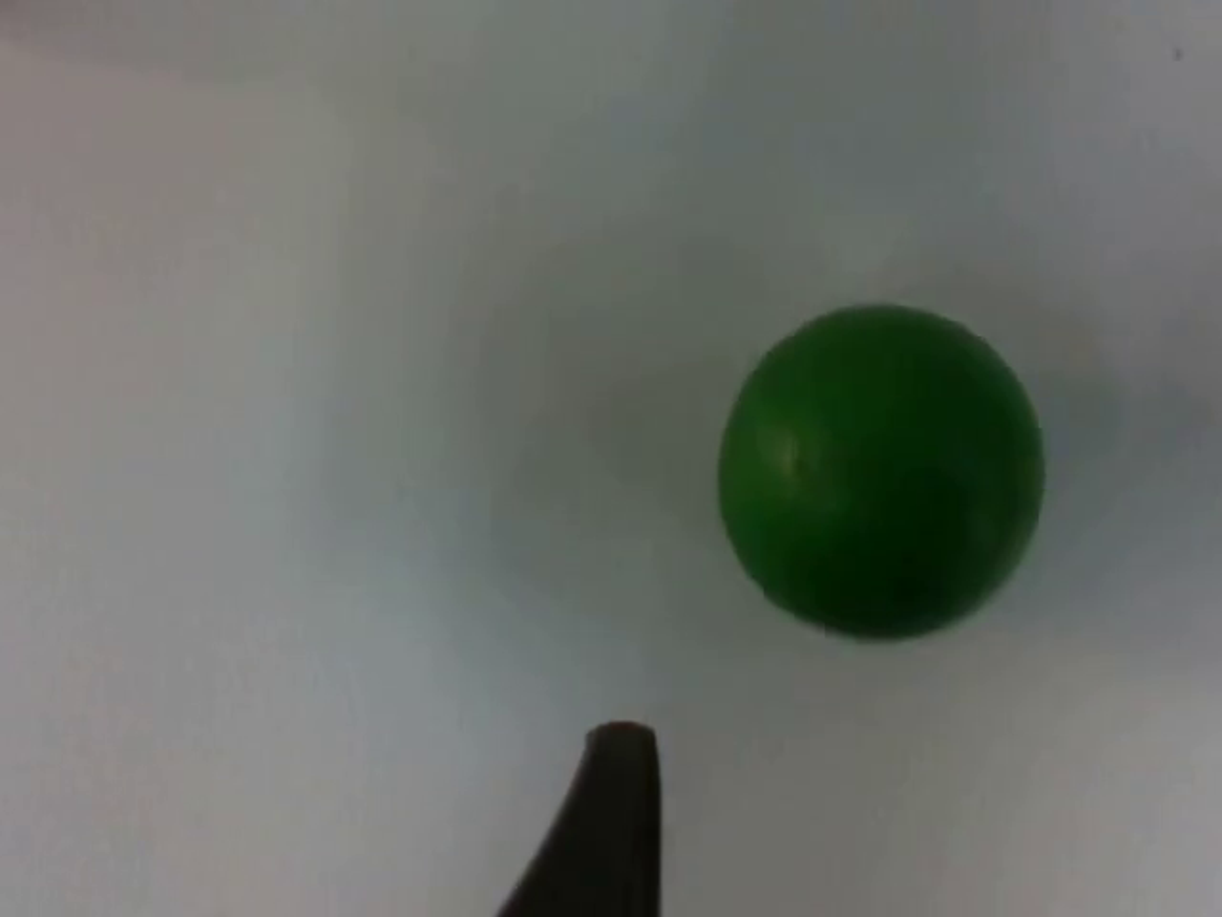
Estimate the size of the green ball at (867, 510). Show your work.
Physical span ≈ 4.4 cm
Edges: (825, 625), (940, 317)
Span in the image = √((940 − 825)² + (625 − 317)²) = 329 px
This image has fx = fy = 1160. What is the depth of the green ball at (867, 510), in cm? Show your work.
Depth = focal length × physical span ÷ span in the image = 1160 × 4.4 ÷ 329 = 15.5 cm
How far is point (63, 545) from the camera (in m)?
0.180
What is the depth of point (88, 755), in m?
0.182
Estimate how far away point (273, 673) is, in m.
0.182
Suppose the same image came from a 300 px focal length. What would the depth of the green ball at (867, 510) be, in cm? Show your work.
Depth = focal length × physical span ÷ span in the image = 300 × 4.4 ÷ 329 = 4.0 cm
